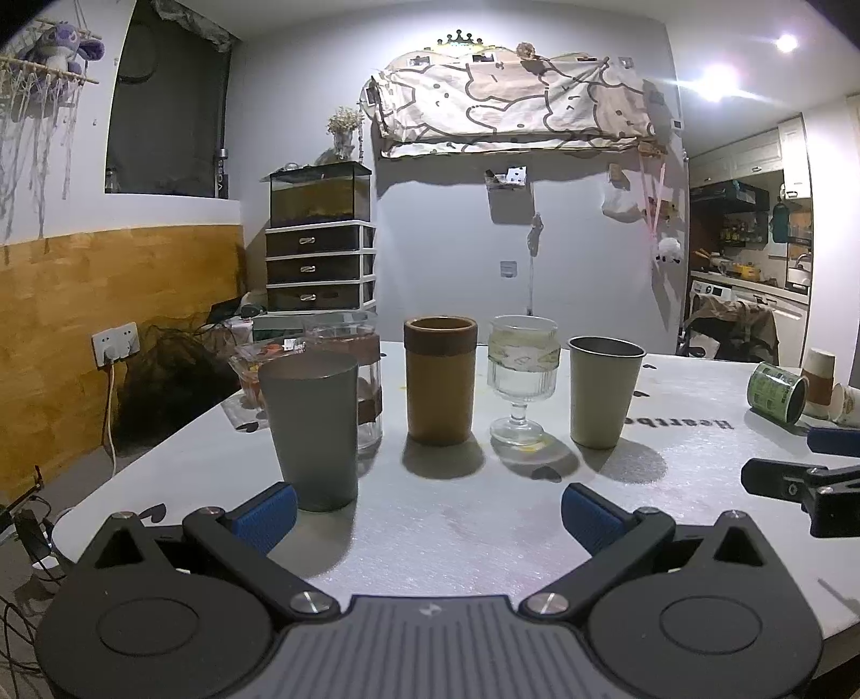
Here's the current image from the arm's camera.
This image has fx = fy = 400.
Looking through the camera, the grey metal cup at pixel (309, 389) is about 25.8 cm away.
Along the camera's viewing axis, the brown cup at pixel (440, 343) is 36.4 cm out.
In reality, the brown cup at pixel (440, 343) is 6.5 cm wide.
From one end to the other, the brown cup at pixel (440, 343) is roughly 13.3 cm.
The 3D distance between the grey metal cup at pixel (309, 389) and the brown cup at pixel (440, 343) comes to 14.5 cm.
